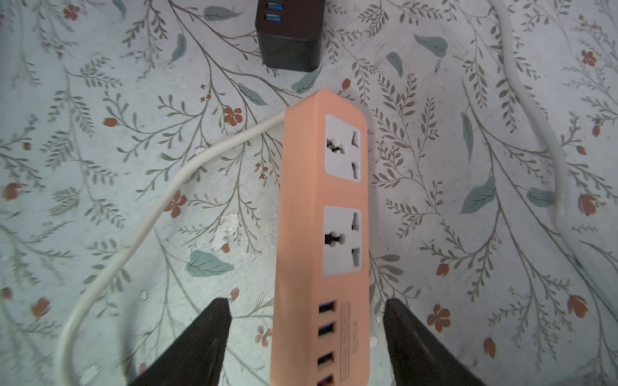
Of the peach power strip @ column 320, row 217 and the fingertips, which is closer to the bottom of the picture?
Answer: The fingertips.
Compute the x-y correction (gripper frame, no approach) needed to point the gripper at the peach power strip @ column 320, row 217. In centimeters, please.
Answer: 0.7 centimeters right, 2.4 centimeters up.
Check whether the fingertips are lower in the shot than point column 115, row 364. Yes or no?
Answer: No.
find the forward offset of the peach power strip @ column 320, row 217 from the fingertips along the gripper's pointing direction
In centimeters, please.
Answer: About 3.4 centimeters.
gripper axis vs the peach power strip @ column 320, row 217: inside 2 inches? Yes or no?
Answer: Yes.
